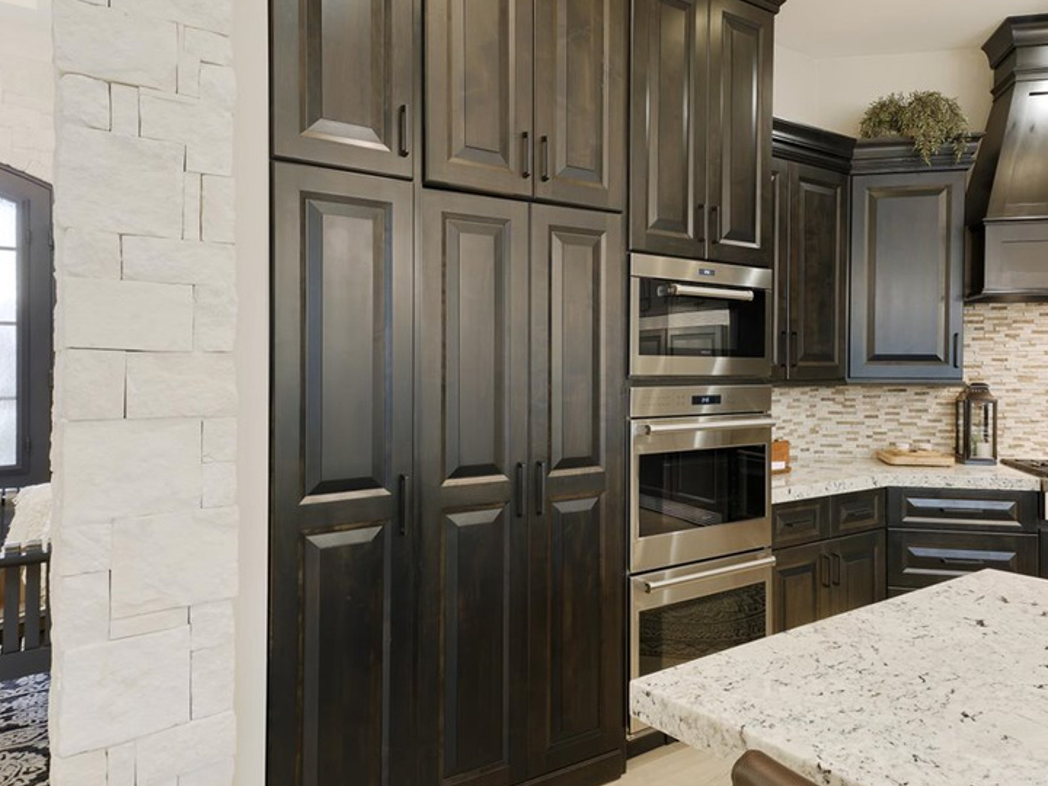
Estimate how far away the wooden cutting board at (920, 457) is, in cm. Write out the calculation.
Edge pixels: (875, 455), (955, 460)
Real size ≈ 41.0 cm
Apparent size = sqrt((955 - 875)^2 + (460 - 455)^2) = 80 px
Focal length ≈ 730 px
Depth = focal length * real size / apparent size = 730 * 41.0 / 80 = 374.1 cm
